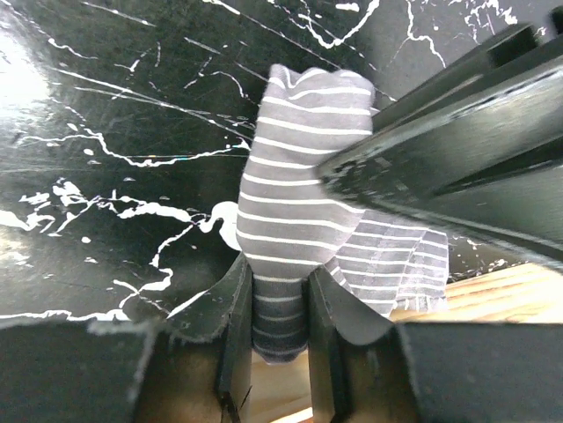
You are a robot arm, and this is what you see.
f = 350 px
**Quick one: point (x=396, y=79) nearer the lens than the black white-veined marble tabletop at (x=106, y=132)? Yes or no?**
No

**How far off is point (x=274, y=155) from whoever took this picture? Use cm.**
Roughly 11.1 centimeters

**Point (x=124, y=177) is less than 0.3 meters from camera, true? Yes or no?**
Yes

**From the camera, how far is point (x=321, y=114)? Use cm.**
Roughly 10.9 centimeters

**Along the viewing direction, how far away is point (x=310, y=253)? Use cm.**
Roughly 11.7 centimeters

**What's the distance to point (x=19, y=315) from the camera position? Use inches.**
Roughly 4.8 inches

